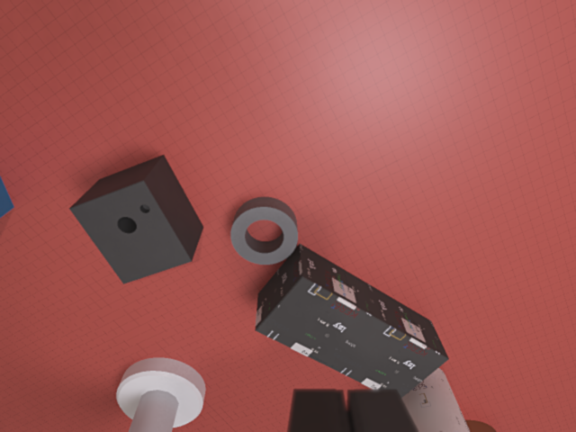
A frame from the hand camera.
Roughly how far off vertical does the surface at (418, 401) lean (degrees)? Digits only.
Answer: 0
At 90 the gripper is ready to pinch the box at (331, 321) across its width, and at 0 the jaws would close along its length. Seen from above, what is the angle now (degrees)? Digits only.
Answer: 36
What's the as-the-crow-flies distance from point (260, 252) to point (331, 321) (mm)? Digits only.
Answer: 82
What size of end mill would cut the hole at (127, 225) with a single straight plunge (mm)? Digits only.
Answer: 13
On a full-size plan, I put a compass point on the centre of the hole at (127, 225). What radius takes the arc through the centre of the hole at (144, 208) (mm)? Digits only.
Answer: 20
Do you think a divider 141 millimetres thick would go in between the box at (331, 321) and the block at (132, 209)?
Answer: no
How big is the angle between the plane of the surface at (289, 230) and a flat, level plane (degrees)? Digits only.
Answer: 1
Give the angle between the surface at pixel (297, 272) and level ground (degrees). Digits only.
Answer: 90
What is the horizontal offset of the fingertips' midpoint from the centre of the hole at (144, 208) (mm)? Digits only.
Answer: 117
